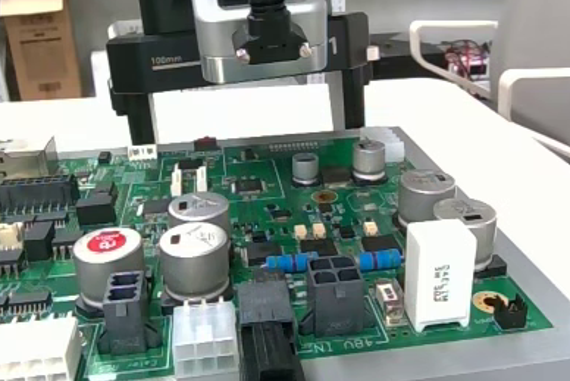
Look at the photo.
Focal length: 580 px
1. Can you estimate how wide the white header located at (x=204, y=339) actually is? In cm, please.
~1.5cm
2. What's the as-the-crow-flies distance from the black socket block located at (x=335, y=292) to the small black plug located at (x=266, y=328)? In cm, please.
~2.3cm
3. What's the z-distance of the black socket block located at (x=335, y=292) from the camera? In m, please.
~0.148m
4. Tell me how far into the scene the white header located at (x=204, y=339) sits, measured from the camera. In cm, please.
~13.7cm
